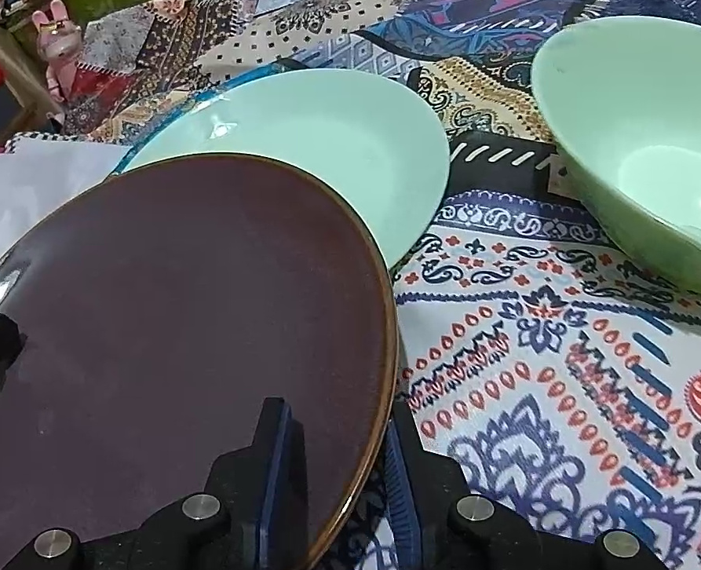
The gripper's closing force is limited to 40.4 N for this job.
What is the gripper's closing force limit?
40.4 N
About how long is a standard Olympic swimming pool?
A standard Olympic swimming pool is 50 metres long.
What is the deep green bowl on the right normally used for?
Holding or serving food
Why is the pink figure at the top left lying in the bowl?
It isn't in the bowl; it's off to the side
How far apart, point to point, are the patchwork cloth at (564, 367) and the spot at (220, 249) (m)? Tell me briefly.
Around 0.124 metres, point to point.
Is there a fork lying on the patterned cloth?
No, no fork is visible
